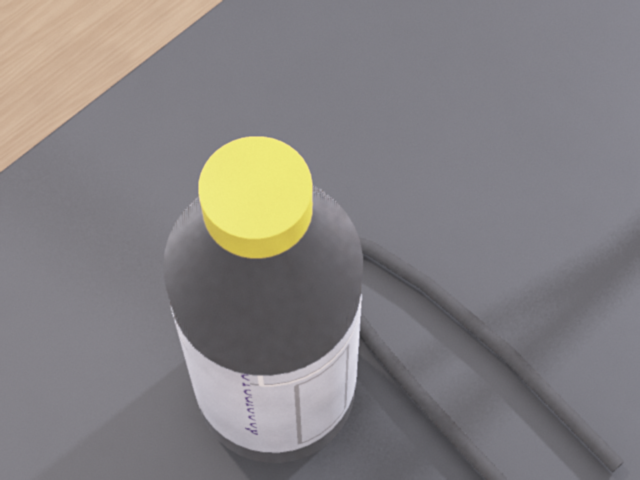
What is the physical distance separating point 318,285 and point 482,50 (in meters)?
0.220

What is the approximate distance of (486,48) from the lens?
58.9cm

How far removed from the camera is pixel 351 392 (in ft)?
1.651

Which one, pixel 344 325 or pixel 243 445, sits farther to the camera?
pixel 243 445

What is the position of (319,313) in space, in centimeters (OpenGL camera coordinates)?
(0.0, -2.1, -40.6)

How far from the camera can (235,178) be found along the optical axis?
37.5cm

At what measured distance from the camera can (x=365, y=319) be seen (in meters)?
0.533

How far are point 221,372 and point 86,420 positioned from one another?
0.113 m

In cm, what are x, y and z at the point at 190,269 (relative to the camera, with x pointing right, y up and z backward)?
(-3.7, -0.8, -40.3)

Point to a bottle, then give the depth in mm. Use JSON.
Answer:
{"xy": [267, 302], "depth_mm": 395}

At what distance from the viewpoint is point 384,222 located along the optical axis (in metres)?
0.557

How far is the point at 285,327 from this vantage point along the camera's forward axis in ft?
1.321

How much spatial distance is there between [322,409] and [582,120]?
7.07 inches

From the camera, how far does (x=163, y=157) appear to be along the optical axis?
0.569m

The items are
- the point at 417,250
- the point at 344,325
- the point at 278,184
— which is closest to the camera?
the point at 278,184

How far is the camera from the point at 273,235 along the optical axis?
368 mm

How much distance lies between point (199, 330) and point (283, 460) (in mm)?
120

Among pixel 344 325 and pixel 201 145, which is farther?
pixel 201 145
